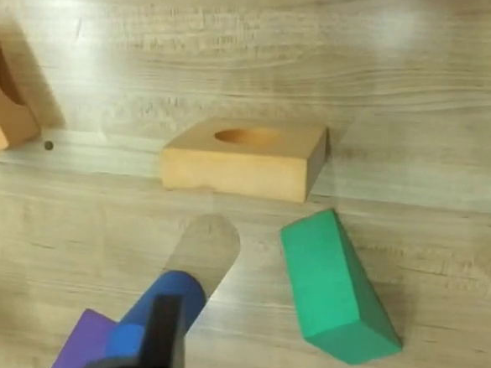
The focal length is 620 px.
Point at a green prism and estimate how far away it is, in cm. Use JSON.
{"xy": [346, 328], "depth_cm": 34.2}
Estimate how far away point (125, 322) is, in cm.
35.6
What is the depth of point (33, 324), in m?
0.474
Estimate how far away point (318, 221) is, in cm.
37.0
